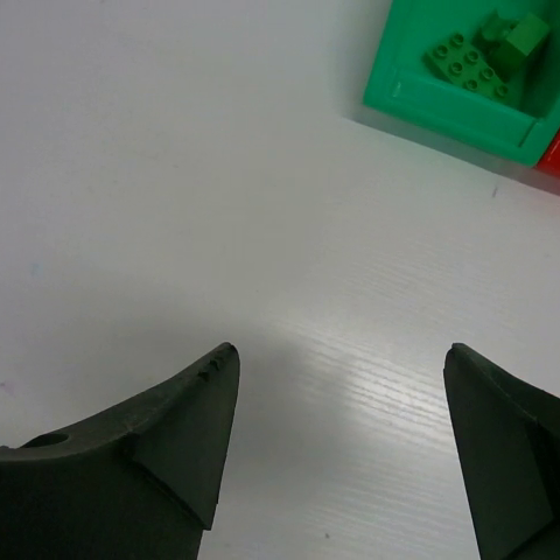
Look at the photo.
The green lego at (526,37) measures 21 mm across.
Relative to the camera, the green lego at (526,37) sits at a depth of 306 mm.
